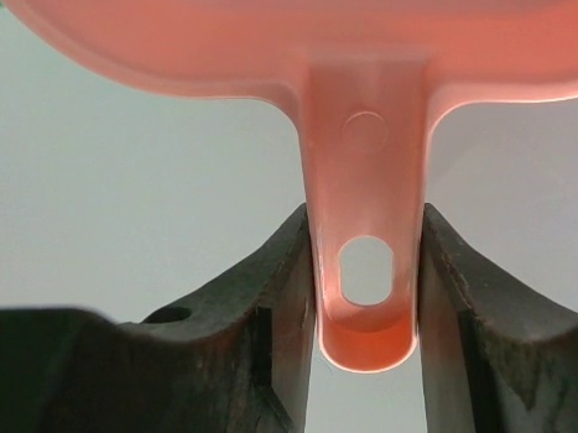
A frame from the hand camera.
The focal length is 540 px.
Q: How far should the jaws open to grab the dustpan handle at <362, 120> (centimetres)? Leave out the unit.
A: 2.4
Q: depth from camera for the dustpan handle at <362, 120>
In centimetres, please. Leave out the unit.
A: 10.6
